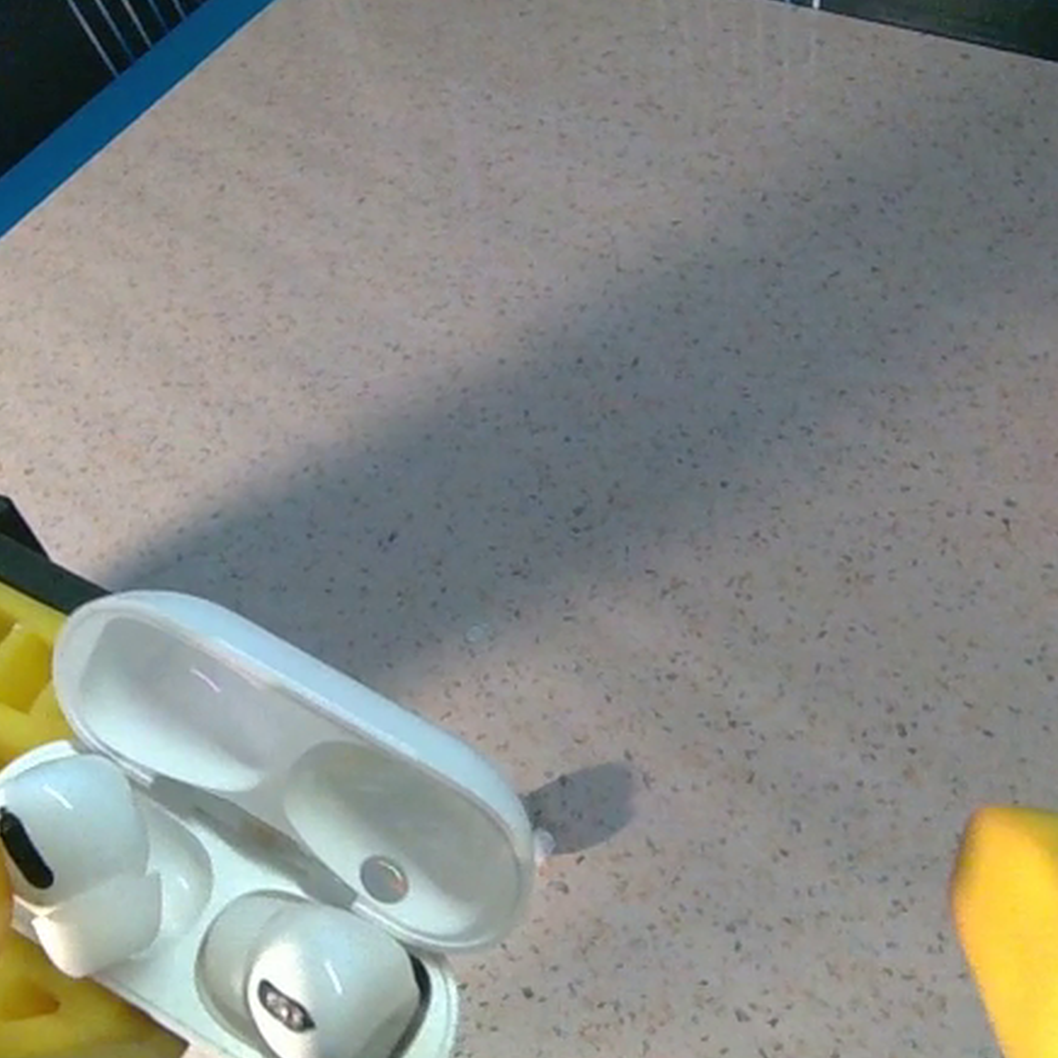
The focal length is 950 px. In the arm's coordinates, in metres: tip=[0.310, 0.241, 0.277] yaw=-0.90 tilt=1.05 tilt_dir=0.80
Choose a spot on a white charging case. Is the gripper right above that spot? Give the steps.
White charging case: pixel (280, 923)
Spot straight below the gripper: (487, 869)
Error right in the image ≈ -0.021 m
Error up in the image ≈ -0.004 m
Image right, in the arm's axes = (cos(yaw), sin(yaw)) = (cos(-0.90), sin(-0.90)) = (0.622, -0.783)
Image up, in the arm's axes = (-sin(yaw), cos(yaw)) = (0.783, 0.622)
Move = error right × image right + error up × image up = -0.021 × (0.622, -0.783) + (-0.004) × (0.783, 0.622) = (-0.016, 0.014) m
Goal = tip + move = (0.310, 0.241) + (-0.016, 0.014) = (0.294, 0.255) m
Distance to move = √((-0.016)² + 0.014²) = 0.021 m
Lined up (within 0.02 m)? 0.021 ≥ 0.02, so no
